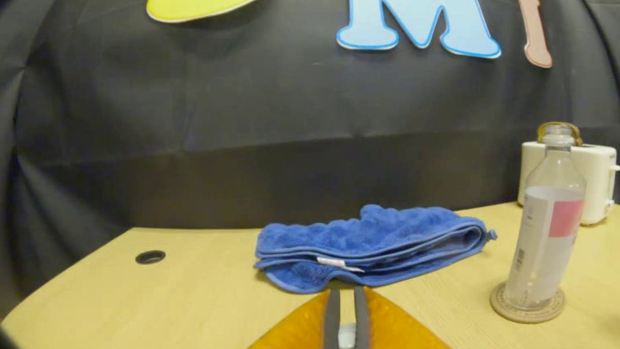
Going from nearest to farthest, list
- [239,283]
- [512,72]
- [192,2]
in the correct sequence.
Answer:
[239,283], [192,2], [512,72]

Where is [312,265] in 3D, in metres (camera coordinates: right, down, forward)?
(0.001, 0.127, 0.315)

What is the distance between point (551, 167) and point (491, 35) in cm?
48.7

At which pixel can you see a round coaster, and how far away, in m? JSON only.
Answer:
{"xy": [528, 308], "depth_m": 0.170}

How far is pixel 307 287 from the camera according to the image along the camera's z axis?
0.309 meters

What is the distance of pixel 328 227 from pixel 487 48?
0.541 m

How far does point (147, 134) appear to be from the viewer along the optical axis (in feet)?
1.515

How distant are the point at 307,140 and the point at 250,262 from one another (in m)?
0.256

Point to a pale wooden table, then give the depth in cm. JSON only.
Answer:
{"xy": [144, 319], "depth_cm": 22.6}

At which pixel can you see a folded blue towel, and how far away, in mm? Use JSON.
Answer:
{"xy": [370, 244], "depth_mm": 354}

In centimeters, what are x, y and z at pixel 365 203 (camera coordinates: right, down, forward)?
(10.7, 6.3, 51.0)

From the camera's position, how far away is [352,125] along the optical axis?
475 mm

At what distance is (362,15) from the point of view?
17.24 inches

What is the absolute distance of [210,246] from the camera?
1.495 ft

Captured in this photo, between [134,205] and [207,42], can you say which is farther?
[134,205]

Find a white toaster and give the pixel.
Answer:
(596, 179)

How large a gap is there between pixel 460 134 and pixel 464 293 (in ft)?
1.206

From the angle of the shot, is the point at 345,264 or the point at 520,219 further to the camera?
the point at 520,219

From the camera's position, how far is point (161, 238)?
1.596ft

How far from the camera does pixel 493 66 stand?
0.447 meters

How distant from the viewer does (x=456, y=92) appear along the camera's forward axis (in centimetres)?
46.3

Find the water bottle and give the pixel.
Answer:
(547, 234)
